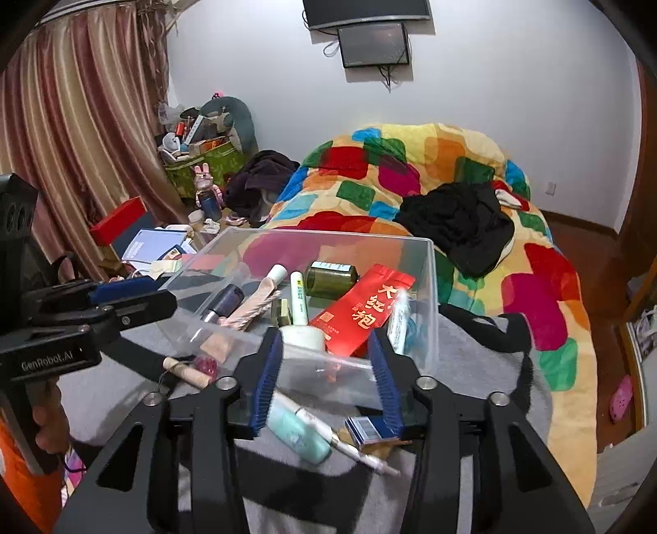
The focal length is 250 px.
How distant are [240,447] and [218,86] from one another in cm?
214.0

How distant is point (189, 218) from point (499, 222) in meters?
1.15

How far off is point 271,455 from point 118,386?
20.6 cm

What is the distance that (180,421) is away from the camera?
0.202ft

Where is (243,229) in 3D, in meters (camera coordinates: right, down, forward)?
(-0.104, -0.056, 0.316)

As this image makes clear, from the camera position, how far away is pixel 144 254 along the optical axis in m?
0.76

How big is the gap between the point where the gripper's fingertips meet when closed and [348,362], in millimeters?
28

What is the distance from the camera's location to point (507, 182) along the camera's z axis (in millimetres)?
646

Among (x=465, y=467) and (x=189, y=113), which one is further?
(x=189, y=113)

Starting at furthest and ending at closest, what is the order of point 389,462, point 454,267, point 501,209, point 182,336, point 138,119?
point 138,119, point 501,209, point 454,267, point 182,336, point 389,462

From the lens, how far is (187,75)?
54.37 inches

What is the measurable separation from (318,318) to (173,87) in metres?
2.43

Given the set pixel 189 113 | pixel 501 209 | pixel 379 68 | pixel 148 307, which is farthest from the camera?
pixel 189 113

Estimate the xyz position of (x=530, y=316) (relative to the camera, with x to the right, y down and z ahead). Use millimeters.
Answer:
(368, 78, 333)

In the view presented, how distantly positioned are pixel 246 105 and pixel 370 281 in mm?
1852

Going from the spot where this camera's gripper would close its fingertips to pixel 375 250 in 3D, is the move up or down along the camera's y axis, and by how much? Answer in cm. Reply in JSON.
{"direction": "up", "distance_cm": 6.1}

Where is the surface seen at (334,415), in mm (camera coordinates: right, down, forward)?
(10, 116, 184)

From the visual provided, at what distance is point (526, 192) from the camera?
639 millimetres

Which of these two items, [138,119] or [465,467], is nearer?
[465,467]

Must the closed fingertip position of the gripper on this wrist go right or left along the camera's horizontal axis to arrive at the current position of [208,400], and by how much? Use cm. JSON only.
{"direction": "left", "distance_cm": 3.7}

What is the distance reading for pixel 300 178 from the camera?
777mm

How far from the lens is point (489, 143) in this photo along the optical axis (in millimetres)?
643

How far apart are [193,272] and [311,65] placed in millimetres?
1633

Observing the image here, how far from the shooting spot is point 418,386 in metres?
0.07

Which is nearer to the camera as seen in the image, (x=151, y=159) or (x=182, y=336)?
(x=182, y=336)

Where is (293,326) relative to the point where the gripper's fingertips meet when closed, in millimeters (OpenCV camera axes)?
(-23, 3, 57)

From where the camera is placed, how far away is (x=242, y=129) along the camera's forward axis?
1532mm
